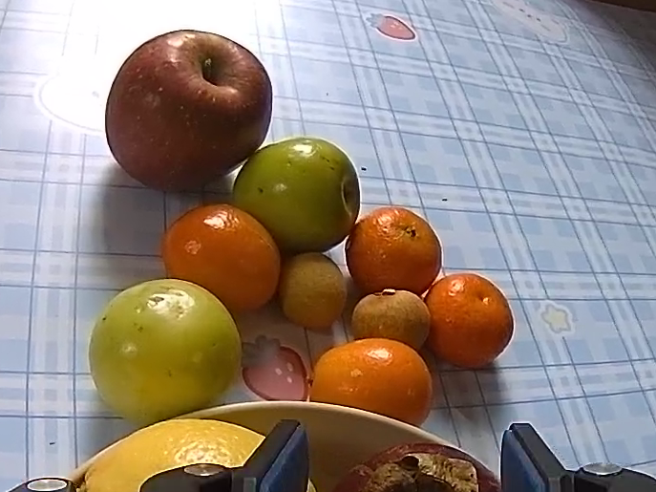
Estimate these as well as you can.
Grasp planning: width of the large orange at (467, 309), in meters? To grasp the large orange at (467, 309), the gripper must open about 0.032 meters.
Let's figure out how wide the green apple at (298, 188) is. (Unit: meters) In reality, the green apple at (298, 188) is 0.047 meters wide.
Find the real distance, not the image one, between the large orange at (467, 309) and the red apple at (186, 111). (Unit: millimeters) Measured point to point, the large orange at (467, 309) and the red apple at (186, 111) are 126 millimeters apart.
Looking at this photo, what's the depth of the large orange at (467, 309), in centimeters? The camera is separated from the large orange at (467, 309) by 26.8 centimeters.
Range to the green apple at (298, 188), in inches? The camera sees the green apple at (298, 188) at a depth of 10.2 inches.
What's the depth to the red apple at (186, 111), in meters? The red apple at (186, 111) sits 0.241 meters from the camera.
